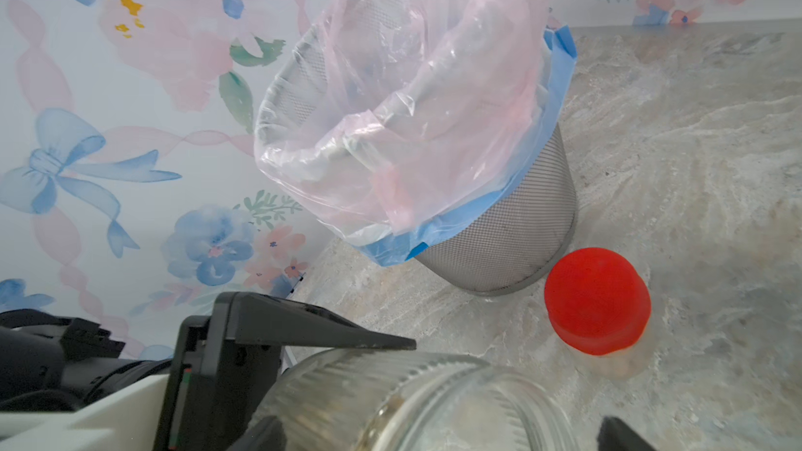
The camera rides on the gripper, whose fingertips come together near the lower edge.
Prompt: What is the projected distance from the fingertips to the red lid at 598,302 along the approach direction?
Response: 0.129 meters more.

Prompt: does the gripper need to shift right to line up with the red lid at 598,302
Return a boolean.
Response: true

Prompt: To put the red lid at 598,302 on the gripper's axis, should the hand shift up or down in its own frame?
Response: It's down.

